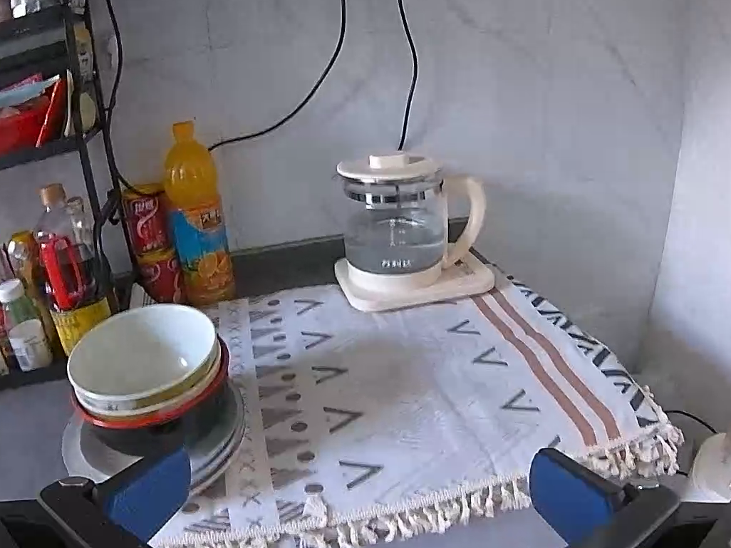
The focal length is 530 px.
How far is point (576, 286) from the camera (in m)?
1.088
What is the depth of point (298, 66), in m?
0.726
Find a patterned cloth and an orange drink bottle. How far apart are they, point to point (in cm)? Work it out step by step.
Patterned cloth: pixel (413, 408), depth ≈ 56.8 cm
Orange drink bottle: pixel (197, 216), depth ≈ 71.4 cm
Difference in the image plane ≈ 37.5 cm
Depth difference = 71.4 - 56.8 = 14.6 cm
Straight-line distance = sqrt(difference in the image plane^2 + depth difference^2) = sqrt(37.5^2 + 14.6^2) = 40.2 cm
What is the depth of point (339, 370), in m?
0.632
